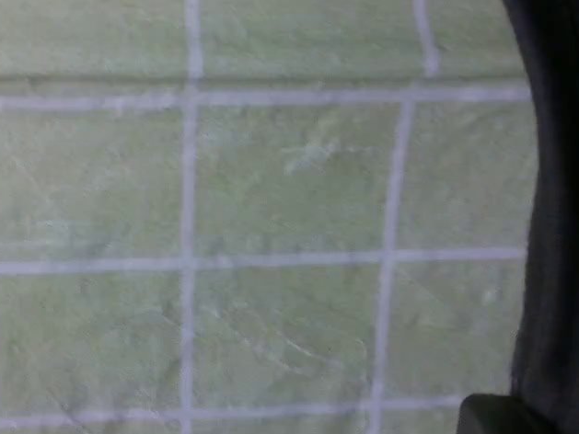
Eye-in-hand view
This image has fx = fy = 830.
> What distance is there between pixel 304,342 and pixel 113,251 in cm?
5.2 cm
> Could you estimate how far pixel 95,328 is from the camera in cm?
19.6 cm
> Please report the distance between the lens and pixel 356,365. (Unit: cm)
21.0 cm
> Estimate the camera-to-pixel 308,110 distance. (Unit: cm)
19.2 cm
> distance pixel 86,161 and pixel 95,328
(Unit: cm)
4.1 cm
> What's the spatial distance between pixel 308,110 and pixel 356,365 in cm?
6.5 cm
